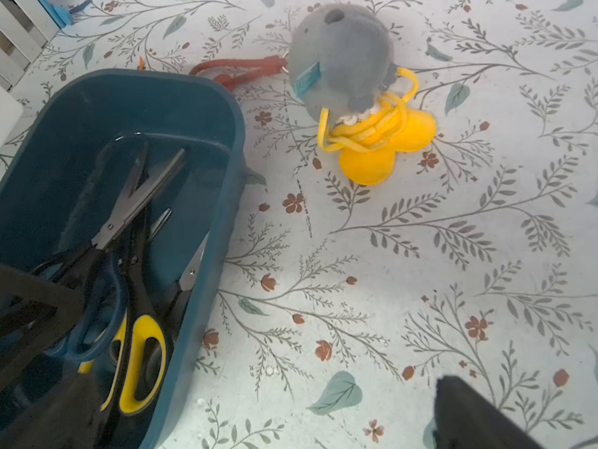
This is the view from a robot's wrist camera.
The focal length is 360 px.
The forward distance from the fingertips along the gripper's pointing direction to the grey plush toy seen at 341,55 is 197 mm.
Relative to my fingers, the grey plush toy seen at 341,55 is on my right.
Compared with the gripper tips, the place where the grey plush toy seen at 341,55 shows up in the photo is higher.
